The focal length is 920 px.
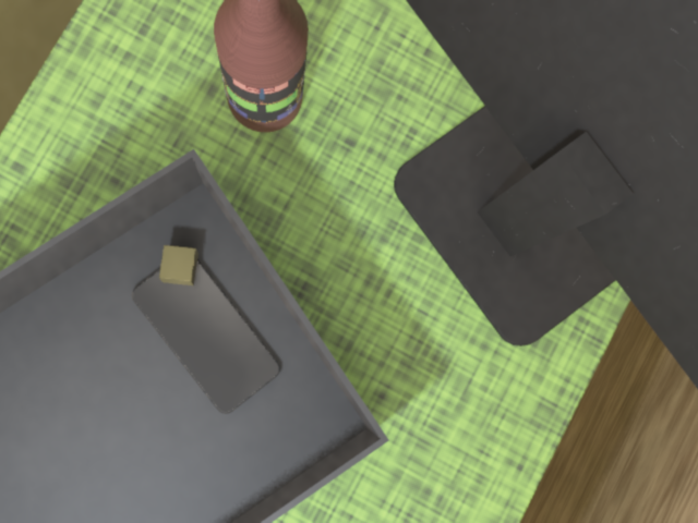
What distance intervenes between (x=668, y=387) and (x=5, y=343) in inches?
31.50

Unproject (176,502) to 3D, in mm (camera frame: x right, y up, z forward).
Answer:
(-164, -229, 869)

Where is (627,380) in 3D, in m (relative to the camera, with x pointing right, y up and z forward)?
(0.401, -0.172, 1.319)

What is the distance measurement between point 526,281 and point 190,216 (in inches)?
13.30

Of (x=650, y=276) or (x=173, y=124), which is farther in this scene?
(x=173, y=124)

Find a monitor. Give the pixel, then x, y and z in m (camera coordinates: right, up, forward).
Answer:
(657, 147), at (0.195, 0.072, 0.580)

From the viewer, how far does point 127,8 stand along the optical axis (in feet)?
3.013

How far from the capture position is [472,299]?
2.986 ft

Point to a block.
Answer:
[178,265]

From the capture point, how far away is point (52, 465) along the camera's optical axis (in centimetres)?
86.4

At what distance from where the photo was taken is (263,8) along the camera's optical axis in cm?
65.2

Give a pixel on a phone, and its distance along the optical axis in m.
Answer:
[208,338], 0.879 m

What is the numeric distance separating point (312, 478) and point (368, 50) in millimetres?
429

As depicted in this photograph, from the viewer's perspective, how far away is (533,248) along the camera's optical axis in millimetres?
913

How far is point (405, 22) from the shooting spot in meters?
0.939

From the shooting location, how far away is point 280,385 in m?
0.888

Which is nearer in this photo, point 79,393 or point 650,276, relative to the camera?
point 650,276

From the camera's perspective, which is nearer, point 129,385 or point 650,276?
point 650,276

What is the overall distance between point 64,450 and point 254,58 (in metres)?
0.419

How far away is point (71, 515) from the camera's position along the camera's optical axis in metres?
0.860
